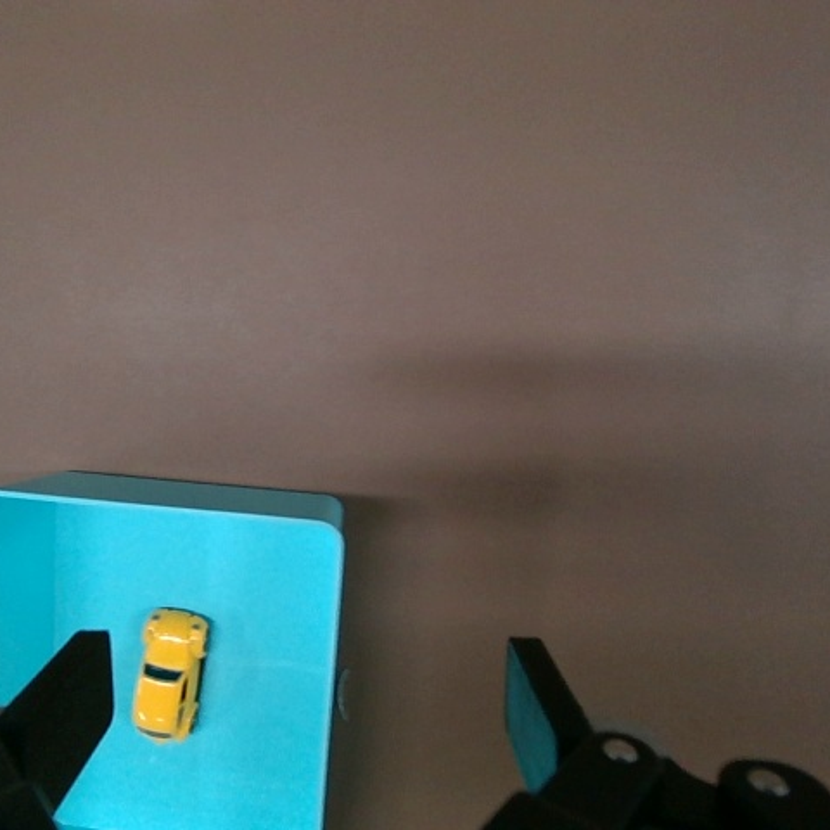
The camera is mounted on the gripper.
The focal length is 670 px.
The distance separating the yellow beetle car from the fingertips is 38.7 centimeters.
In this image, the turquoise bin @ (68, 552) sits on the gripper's left.
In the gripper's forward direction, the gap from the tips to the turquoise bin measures 35.9 centimeters.
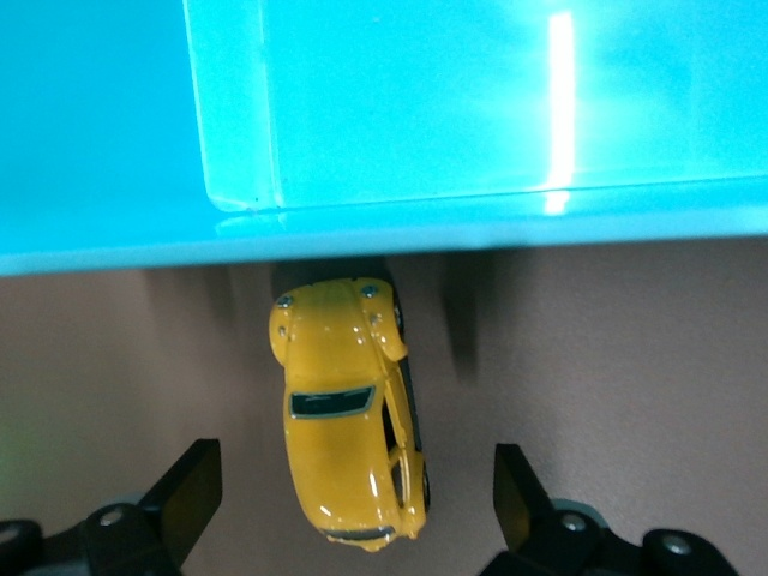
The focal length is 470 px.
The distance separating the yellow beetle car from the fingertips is 1.6 centimeters.
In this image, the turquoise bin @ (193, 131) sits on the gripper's left.
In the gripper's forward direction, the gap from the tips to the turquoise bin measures 1.8 centimeters.
